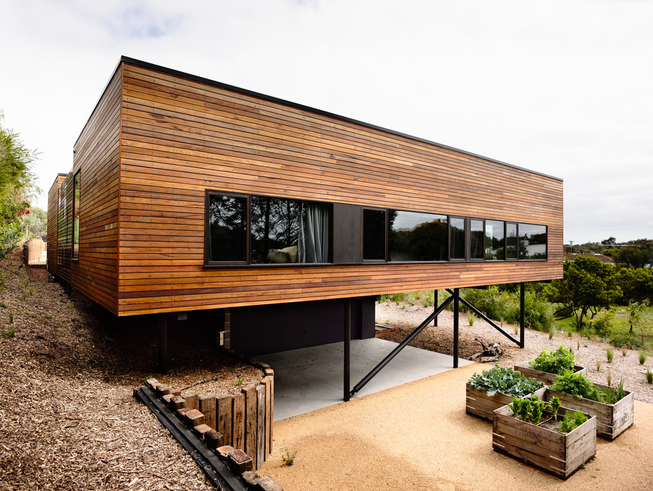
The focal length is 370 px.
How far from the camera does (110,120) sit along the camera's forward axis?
5.12 m

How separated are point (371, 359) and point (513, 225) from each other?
17.6ft

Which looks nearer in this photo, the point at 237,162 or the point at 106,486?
the point at 106,486

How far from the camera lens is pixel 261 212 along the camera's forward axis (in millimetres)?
5617

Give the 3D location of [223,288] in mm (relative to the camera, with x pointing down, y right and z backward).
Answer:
(619, -1470, -5234)

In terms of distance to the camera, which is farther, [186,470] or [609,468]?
[609,468]

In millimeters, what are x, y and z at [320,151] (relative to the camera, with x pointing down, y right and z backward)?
(-1643, -110, -6383)

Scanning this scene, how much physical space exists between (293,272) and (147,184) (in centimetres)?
251

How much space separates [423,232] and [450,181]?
1513 mm

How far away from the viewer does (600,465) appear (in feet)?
15.5

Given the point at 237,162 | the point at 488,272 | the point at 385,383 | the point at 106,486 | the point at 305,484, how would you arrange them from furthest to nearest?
the point at 488,272 → the point at 385,383 → the point at 237,162 → the point at 305,484 → the point at 106,486

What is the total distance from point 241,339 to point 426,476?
598 cm

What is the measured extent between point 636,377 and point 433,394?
5.17m

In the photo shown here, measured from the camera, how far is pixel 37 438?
9.25ft

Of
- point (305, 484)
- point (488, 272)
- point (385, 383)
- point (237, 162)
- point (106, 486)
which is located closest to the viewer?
point (106, 486)

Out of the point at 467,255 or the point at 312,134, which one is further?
the point at 467,255

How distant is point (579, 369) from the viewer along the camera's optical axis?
7.52 meters

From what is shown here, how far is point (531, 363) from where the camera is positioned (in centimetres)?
743

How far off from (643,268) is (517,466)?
26113 mm

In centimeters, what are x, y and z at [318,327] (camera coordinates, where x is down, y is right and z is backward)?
(247, -25, -1109)

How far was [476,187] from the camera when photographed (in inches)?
360

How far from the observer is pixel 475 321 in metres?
14.5

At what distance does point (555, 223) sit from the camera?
1150cm
